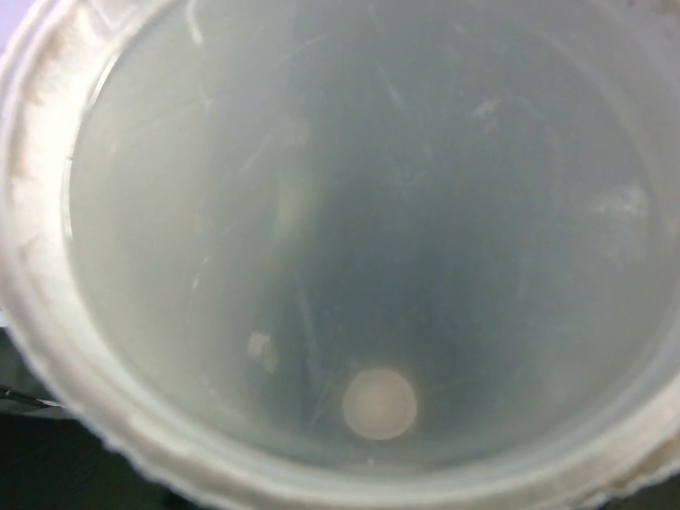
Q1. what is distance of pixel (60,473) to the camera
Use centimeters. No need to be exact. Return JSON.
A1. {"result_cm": 3}

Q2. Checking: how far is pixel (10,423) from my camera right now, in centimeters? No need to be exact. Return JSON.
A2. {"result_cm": 3}

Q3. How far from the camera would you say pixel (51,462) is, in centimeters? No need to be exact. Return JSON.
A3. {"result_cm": 3}

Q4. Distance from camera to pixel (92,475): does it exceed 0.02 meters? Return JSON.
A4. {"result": true}

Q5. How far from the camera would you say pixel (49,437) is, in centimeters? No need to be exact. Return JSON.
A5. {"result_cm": 3}

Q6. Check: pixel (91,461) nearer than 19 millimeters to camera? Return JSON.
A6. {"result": false}

